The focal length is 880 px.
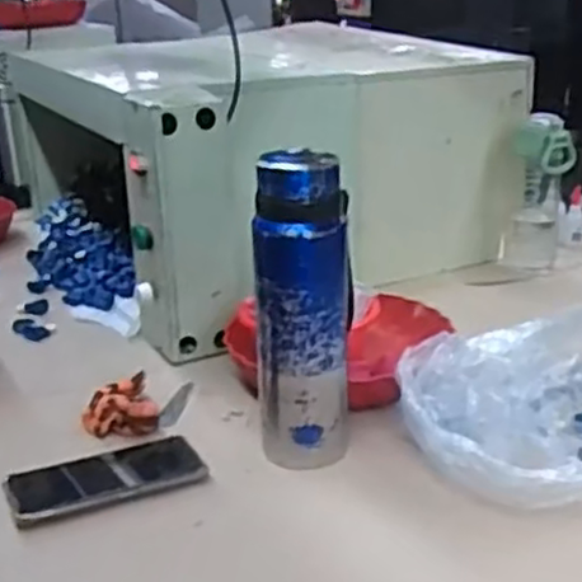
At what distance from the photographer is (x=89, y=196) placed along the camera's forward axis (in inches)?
58.02

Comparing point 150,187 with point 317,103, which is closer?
point 150,187

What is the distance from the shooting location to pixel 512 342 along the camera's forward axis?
0.799 metres

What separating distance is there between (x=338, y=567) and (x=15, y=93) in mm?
1139

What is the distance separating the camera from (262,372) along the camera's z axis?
2.555ft

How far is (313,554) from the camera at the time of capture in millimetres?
684

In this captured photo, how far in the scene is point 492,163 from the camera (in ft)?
4.047

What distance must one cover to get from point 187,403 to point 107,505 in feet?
0.628

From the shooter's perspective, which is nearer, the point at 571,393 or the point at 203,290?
the point at 571,393

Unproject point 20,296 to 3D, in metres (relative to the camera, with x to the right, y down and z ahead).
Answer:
(-0.366, 0.009, 1.219)

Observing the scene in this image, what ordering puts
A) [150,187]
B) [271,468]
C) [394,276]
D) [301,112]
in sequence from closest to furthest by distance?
[271,468]
[150,187]
[301,112]
[394,276]

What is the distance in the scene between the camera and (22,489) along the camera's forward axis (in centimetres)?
74.7

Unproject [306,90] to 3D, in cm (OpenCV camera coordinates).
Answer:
(1.9, -23.4, 105.8)

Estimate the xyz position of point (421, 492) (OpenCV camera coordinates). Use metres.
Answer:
(0.111, 0.171, 0.738)

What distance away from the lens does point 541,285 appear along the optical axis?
4.013ft

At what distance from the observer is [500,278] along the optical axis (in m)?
1.248

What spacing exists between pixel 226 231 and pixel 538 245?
0.479 m

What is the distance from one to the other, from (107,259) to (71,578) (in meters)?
0.659

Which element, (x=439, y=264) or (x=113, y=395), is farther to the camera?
(x=439, y=264)

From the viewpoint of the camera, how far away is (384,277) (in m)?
1.219

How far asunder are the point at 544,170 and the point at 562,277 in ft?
0.497

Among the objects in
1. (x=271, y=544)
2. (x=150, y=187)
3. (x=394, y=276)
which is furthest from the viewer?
(x=394, y=276)

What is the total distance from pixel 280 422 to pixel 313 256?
0.520ft
